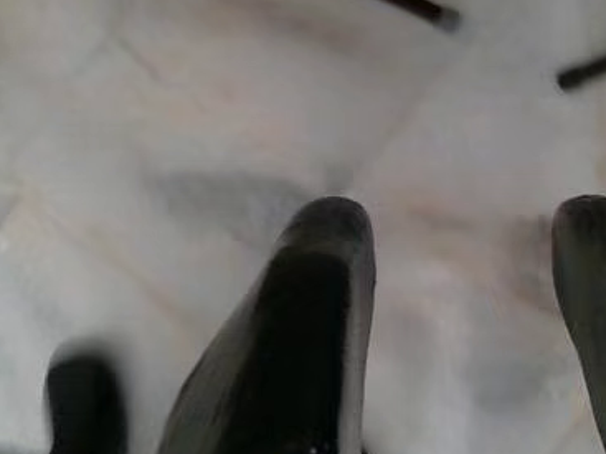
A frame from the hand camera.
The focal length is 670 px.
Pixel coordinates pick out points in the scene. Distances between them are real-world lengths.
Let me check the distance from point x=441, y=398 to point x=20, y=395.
~16.6 in.

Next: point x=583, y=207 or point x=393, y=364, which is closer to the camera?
Point x=583, y=207.

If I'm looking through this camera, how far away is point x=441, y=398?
~25.5 in.

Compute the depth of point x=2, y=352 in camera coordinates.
~28.5 in.

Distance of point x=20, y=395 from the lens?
~28.1 in.

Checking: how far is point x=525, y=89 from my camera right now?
~26.7 in.

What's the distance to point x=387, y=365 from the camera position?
~26.0 in.

